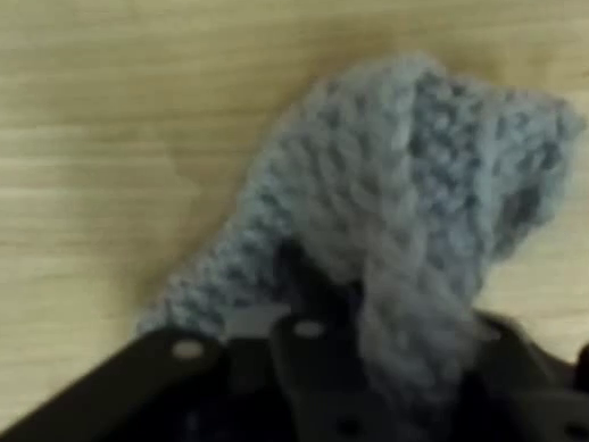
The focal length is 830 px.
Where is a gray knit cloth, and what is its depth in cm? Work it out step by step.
Location: (409, 171)
Edge pixels: (254, 165), (482, 284)
Size in the image = sqrt((482 - 254)**2 + (284 - 165)**2) = 257 px
Physical size ~ 4.4 cm
Distance = focal length * physical size / size in the image = 830 * 4.4 / 257 = 14.2 cm
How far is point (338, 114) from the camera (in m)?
0.137
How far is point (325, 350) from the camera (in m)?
0.121
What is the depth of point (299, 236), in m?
0.146
